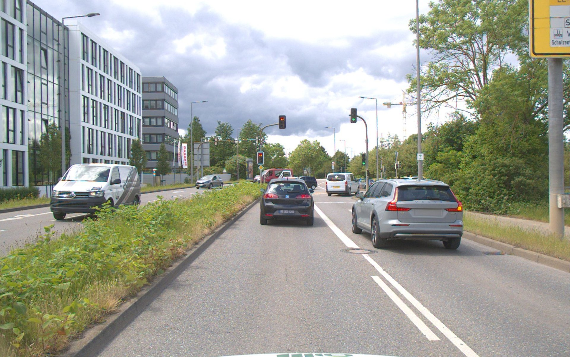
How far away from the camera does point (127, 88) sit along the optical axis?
73114mm

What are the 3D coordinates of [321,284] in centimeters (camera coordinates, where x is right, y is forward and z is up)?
(47, 693, -150)

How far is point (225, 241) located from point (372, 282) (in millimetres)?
4973

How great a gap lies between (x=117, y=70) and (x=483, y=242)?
67.1 metres

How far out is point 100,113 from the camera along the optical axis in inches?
2458

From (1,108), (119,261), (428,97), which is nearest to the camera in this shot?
(119,261)

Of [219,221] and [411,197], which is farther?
[219,221]

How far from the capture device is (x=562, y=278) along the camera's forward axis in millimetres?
7426

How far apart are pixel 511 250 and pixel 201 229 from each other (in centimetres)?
678

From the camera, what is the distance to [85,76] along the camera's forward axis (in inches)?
2257

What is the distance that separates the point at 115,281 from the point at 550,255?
24.8ft

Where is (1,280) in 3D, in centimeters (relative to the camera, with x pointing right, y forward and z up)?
(-233, 388, -81)

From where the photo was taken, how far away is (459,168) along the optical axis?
31.0m

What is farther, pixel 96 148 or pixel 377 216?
pixel 96 148

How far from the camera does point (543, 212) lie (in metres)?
23.5

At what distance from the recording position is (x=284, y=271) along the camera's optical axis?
7812 millimetres

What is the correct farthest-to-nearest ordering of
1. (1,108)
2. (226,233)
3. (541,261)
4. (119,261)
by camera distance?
1. (1,108)
2. (226,233)
3. (541,261)
4. (119,261)

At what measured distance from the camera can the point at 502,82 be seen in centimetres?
2511

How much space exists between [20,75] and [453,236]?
45478 millimetres

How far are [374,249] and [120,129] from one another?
214 ft

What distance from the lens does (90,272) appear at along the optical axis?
5.49 m

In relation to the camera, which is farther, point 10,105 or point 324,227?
point 10,105

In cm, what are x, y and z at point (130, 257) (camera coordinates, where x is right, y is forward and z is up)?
(-212, 640, -104)
